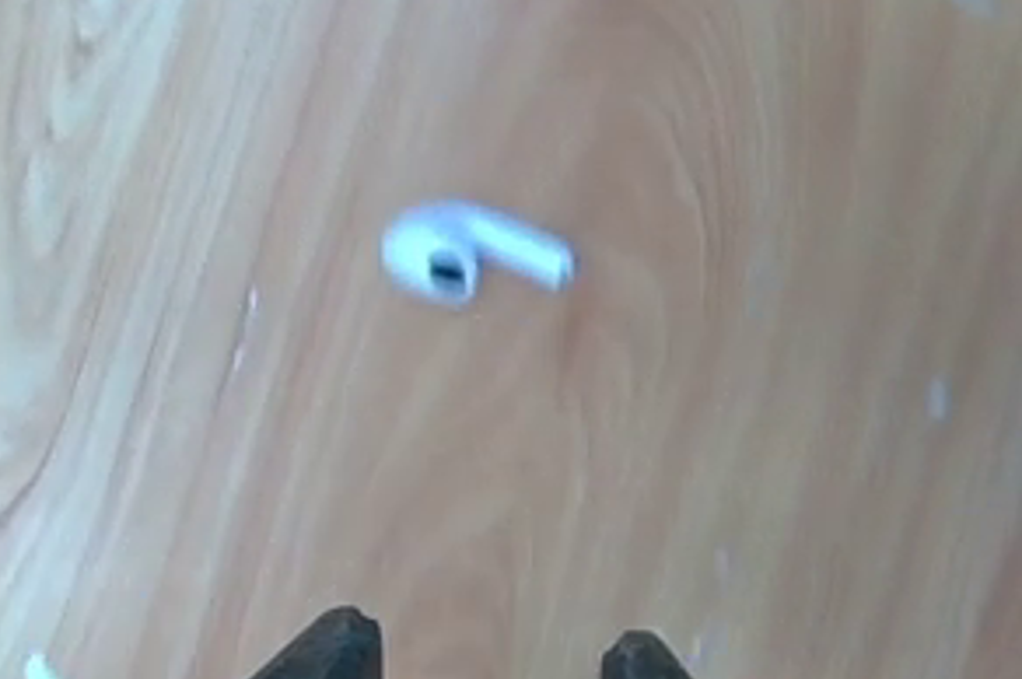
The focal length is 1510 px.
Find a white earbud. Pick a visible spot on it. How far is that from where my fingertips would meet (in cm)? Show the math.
Where the fingertips would meet: at (484, 660), depth: about 14.9 cm
White earbud: at (453, 239), depth: about 25.4 cm
Forward = object depth - fingertip depth = 25.4 - 14.9 = 10.5 cm
Right of the fingertips: about -1.0 cm
Down from the fingertips: about -5.8 cm
Distance = sqrt(forward^2 + right^2 + down^2) = sqrt(10.5^2 + (-1.0)^2 + (-5.8)^2) = 12.0 cm
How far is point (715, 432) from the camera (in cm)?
26.4
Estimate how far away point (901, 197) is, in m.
0.259
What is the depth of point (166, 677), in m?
0.266
